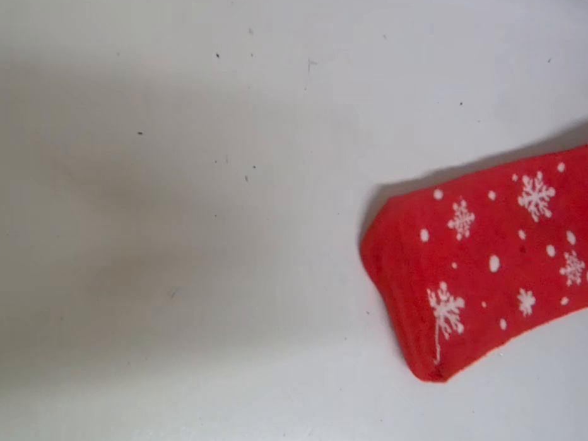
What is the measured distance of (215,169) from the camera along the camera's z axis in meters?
0.165

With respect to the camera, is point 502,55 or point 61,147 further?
point 502,55

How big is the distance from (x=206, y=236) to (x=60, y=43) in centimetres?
8.3

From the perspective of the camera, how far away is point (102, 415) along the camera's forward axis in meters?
0.142

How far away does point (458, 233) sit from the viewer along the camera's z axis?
195mm

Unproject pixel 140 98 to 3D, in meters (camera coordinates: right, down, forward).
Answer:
(-0.058, -0.042, 0.157)

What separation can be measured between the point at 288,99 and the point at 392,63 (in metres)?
0.056

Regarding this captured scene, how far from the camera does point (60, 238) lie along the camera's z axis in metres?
0.142

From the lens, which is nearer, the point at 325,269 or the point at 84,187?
the point at 84,187

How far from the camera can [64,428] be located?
13.7 cm

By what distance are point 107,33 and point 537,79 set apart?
21.4 cm

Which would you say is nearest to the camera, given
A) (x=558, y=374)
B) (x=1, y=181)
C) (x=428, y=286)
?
(x=1, y=181)

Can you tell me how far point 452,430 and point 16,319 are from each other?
0.610 feet

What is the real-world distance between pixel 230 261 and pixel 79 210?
2.25 inches

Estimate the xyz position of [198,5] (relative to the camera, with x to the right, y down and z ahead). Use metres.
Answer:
(-0.038, -0.079, 0.169)

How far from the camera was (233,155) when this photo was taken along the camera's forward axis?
0.553 feet

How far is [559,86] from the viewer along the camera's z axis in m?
0.241

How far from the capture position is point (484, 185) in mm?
205

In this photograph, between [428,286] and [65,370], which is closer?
[65,370]

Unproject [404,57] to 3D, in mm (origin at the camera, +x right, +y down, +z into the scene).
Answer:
(51, -71, 204)

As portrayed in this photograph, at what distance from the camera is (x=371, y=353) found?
18.4cm

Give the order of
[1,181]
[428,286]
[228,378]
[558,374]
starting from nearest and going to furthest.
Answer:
1. [1,181]
2. [228,378]
3. [428,286]
4. [558,374]

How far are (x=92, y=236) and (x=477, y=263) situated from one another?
16.3cm
